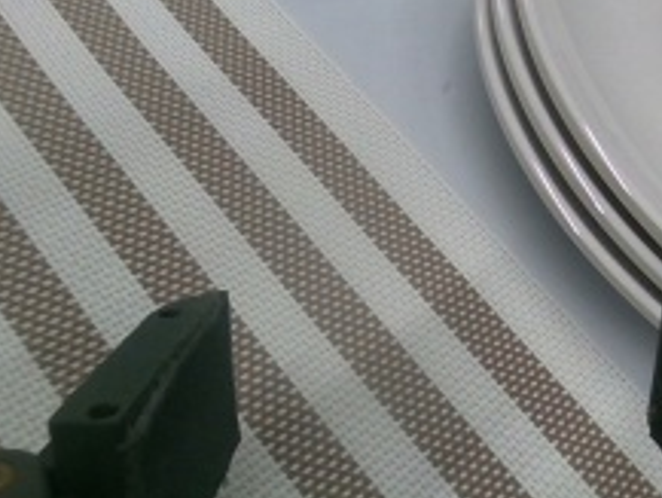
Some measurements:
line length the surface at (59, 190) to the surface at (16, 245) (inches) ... 0.6
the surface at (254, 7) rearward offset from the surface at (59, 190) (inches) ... 1.5
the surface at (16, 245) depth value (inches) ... 5.1
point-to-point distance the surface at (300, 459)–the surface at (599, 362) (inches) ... 2.8
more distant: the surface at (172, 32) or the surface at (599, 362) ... surface at (172, 32)
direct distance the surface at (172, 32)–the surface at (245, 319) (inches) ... 3.0
